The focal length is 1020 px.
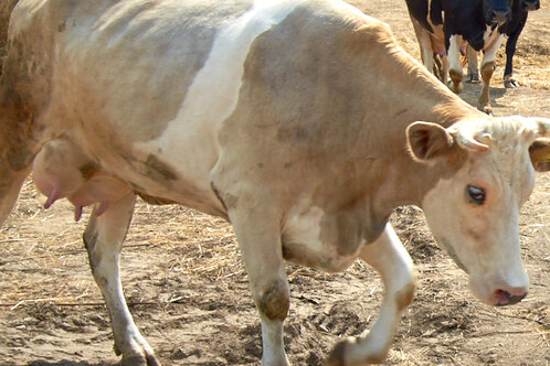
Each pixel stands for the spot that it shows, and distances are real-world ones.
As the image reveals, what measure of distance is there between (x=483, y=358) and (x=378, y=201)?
0.98 metres

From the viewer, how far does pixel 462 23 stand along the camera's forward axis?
932cm

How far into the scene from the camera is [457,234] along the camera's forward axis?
138 inches

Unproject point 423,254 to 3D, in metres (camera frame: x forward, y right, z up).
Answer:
(5.53, 0.80, -0.39)

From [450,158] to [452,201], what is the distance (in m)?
0.15

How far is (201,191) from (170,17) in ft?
2.45

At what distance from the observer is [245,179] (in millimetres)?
3793

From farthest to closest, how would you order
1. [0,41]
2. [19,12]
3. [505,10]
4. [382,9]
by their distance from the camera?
[382,9] > [0,41] > [505,10] > [19,12]

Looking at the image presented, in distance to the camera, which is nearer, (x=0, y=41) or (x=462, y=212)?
(x=462, y=212)

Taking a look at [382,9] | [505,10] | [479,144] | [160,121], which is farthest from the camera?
[382,9]

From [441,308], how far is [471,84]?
6.06 meters

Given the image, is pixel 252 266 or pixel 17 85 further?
pixel 17 85

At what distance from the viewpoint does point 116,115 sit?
425 centimetres

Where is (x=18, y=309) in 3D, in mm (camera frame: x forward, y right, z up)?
(5011, -1168, -572)

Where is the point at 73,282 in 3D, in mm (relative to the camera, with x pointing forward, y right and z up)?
(5375, -991, -489)

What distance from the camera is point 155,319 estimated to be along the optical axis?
4897 millimetres

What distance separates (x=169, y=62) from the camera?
13.4 ft

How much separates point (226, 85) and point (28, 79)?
124cm

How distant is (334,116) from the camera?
3.75 meters

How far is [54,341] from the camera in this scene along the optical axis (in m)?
4.69

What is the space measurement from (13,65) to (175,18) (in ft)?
3.14

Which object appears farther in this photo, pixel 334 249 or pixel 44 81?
pixel 44 81

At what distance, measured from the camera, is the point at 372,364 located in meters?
3.80
